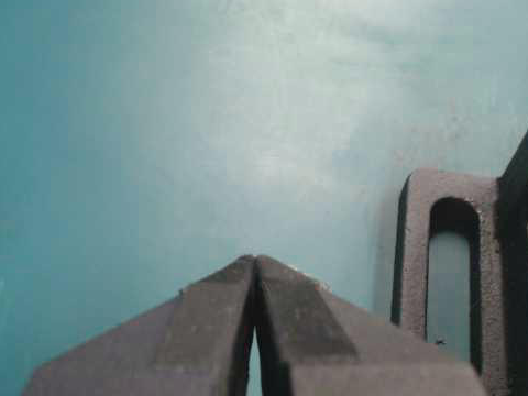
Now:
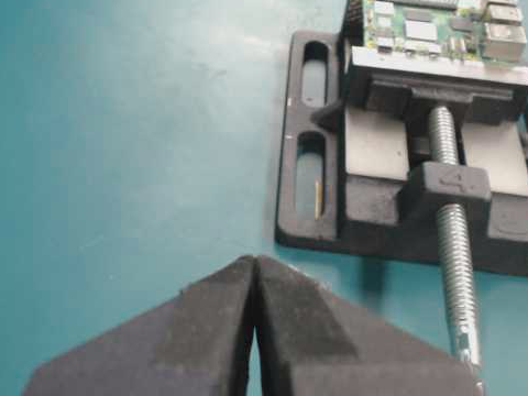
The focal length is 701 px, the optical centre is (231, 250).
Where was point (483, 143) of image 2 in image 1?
out of view
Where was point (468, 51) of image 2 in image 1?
out of view
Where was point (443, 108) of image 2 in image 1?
out of view
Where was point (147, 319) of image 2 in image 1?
on the gripper
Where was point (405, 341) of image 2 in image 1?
on the gripper
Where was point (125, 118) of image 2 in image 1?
hidden
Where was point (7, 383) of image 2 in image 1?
out of view
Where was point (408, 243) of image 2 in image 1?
out of view
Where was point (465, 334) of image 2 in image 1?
out of view
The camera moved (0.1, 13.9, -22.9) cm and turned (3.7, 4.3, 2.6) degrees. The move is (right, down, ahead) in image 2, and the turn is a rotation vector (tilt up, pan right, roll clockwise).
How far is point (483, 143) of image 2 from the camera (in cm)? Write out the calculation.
In image 1: out of view, so can't triangulate
Estimated depth ≈ 39.4 cm
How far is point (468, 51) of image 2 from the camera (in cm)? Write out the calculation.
In image 1: out of view, so can't triangulate
Estimated depth ≈ 40.5 cm
